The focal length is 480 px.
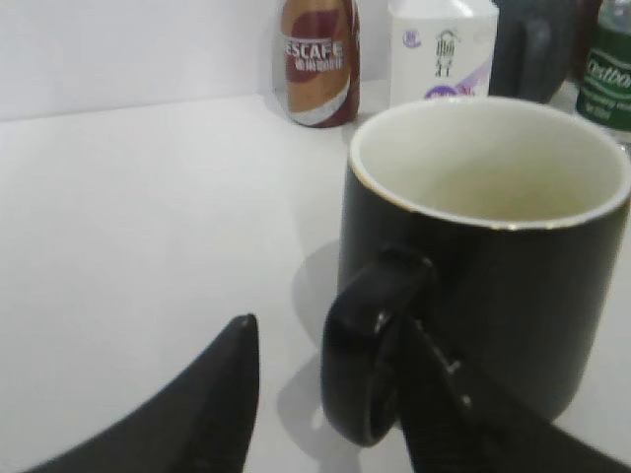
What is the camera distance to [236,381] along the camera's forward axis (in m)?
0.09

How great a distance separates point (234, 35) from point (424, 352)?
368 mm

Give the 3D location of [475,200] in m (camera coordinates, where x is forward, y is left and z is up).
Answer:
(0.182, -0.060, 0.007)

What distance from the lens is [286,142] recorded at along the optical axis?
350 millimetres

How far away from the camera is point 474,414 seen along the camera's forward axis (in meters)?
0.07

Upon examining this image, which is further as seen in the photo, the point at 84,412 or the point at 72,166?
the point at 72,166

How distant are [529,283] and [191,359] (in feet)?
0.43

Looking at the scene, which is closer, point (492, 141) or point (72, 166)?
point (492, 141)

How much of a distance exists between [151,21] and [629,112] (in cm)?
34.0

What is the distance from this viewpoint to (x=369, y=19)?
42.3cm

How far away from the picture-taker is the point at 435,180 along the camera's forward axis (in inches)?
7.11

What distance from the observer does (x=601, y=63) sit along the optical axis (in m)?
0.28

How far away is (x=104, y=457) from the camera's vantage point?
63 millimetres

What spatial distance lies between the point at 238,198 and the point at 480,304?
19.4cm

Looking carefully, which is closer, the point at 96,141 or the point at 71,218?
the point at 71,218

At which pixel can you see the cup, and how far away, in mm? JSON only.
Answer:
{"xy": [493, 247], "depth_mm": 113}

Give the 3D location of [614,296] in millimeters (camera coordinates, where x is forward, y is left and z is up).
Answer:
(209, -128, -33)

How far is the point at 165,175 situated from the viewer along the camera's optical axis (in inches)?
12.53

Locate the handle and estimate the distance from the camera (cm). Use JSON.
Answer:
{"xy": [370, 366], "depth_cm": 11.0}
